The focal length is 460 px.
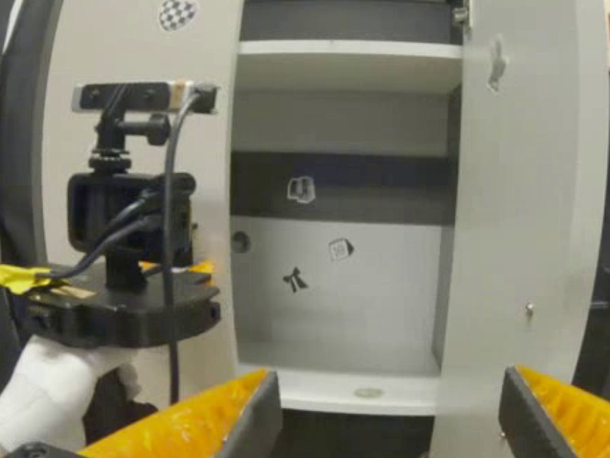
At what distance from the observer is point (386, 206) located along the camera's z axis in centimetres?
76.2

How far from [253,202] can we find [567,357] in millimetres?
680

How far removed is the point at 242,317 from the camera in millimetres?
845

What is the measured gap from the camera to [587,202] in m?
0.159

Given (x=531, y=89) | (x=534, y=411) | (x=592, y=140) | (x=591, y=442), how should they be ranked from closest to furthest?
(x=591, y=442), (x=534, y=411), (x=592, y=140), (x=531, y=89)

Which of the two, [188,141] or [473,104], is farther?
[188,141]

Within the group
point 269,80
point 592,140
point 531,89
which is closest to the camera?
point 592,140

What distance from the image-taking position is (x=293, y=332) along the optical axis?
32.92 inches

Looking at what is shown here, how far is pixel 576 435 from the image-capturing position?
8.9cm

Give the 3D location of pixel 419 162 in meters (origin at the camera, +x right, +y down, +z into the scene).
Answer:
(0.195, -0.129, 0.733)

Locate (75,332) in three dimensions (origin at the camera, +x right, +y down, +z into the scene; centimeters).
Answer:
(-12.9, 6.5, 21.7)

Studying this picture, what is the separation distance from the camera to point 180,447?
100 mm

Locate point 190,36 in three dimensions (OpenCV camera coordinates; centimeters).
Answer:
(-13.1, -22.8, 42.5)

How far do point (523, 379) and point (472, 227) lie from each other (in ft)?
0.796

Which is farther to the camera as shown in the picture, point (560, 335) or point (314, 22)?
point (314, 22)

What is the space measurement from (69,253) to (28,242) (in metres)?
0.651

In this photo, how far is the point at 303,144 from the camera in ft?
2.510

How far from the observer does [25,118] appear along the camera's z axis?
0.933m

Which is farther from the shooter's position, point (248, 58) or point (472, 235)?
point (248, 58)

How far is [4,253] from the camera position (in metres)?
1.004

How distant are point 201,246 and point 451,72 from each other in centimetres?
36.0

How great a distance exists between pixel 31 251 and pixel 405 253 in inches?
35.88

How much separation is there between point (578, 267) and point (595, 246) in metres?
0.013
